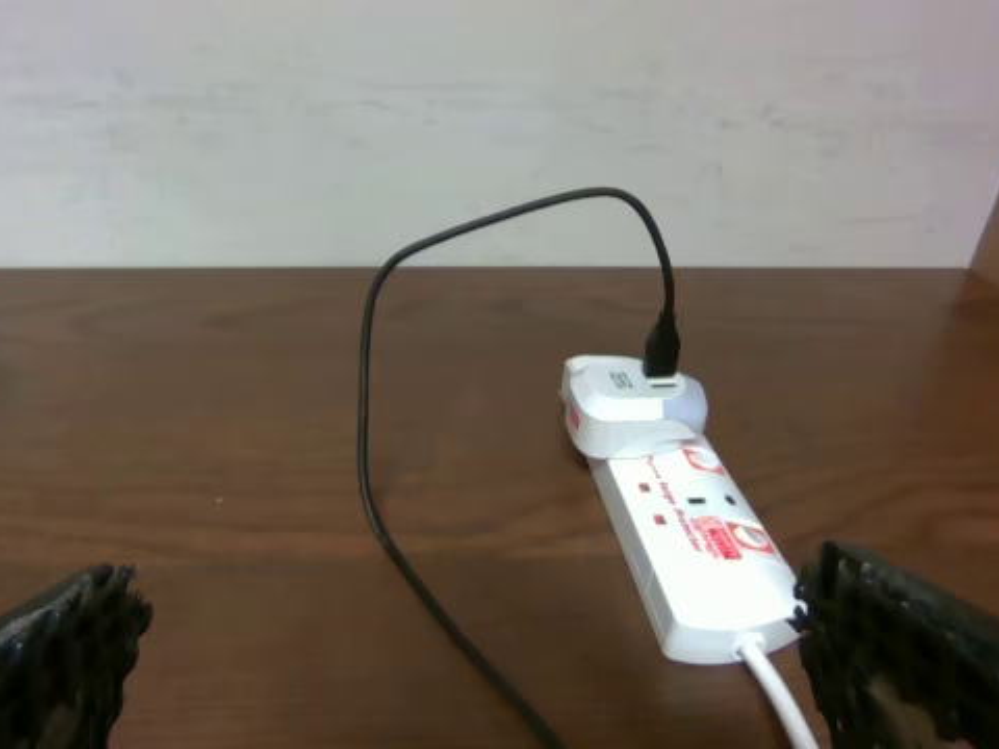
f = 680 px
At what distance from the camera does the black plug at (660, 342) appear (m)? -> 0.344 metres.
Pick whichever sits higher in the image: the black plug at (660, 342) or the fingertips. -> The black plug at (660, 342).
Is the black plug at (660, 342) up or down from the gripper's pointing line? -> Down.
